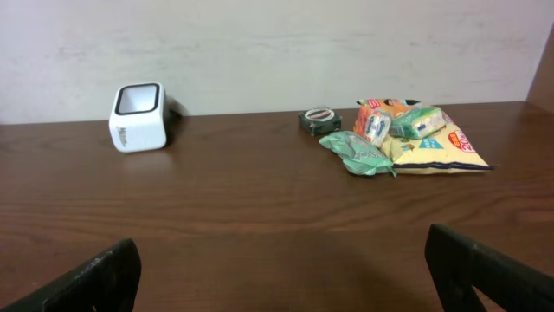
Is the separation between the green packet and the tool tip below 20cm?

no

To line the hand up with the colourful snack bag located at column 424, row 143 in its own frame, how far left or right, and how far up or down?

right 20.3cm; down 7.3cm

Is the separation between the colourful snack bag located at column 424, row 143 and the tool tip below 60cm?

yes

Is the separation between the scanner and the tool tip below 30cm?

no

